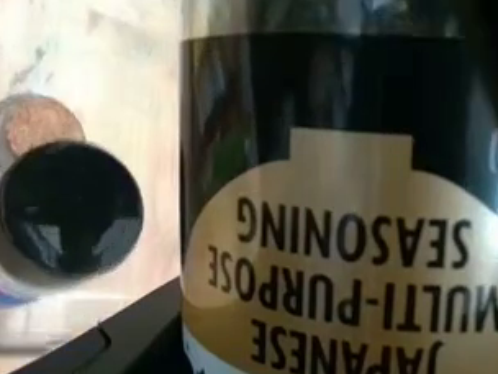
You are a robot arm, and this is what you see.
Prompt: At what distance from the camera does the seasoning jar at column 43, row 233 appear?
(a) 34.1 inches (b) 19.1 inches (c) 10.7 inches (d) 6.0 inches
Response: (d)

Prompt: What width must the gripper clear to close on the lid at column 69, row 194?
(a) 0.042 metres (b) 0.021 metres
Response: (a)

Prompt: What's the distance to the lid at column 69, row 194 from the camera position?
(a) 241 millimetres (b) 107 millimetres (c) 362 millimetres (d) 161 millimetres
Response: (d)

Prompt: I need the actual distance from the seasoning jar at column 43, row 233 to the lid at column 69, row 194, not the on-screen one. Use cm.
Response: 1.4 centimetres

